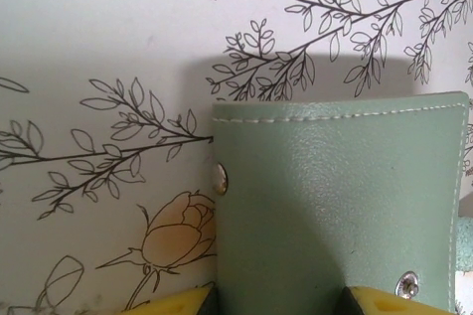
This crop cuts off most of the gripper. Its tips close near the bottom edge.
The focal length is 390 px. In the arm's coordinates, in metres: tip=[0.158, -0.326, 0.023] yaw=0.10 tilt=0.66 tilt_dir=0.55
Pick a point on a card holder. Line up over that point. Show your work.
Card holder: pixel (340, 212)
Where the gripper would land: (281, 304)
Offset right in the picture ≈ 0.009 m
Offset up in the picture ≈ 0.024 m
Picture right, in the arm's axes = (cos(yaw), sin(yaw)) = (cos(0.10), sin(0.10)) = (0.995, 0.100)
Picture up, in the arm's axes = (-sin(yaw), cos(yaw)) = (-0.100, 0.995)
Move = offset right × picture right + offset up × picture up = 0.009 × (0.995, 0.100) + 0.024 × (-0.100, 0.995) = (0.007, 0.025) m
Target = tip + move = (0.158, -0.326) + (0.007, 0.025) = (0.165, -0.301) m
Distance to move = √(0.007² + 0.025²) = 0.026 m
Already lined up (within 0.02 m)? 0.026 ≥ 0.02, so no
